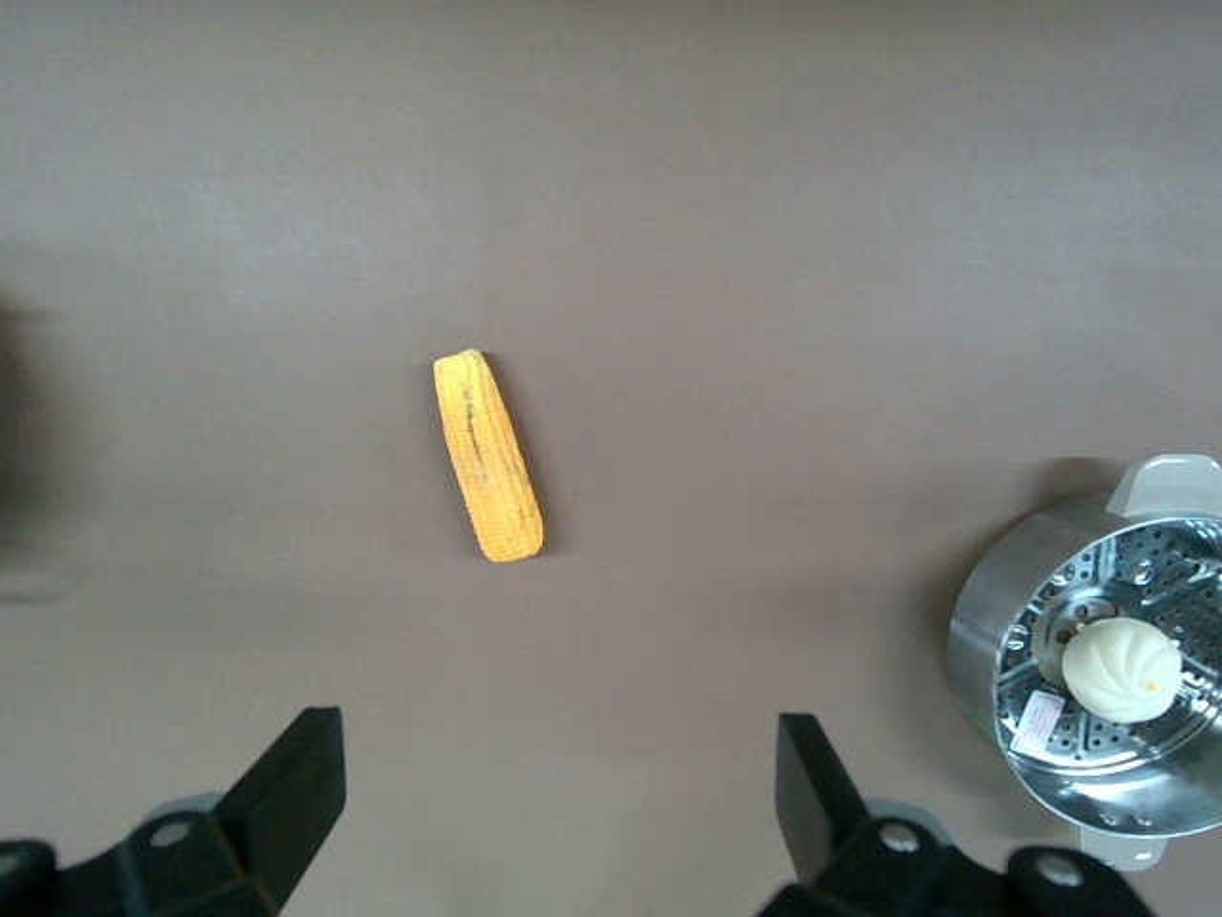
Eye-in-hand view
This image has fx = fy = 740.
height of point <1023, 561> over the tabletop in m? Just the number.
0.041
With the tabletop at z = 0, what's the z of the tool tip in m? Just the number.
0.400
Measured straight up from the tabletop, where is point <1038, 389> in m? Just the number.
0.000
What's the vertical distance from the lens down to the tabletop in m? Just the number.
0.551
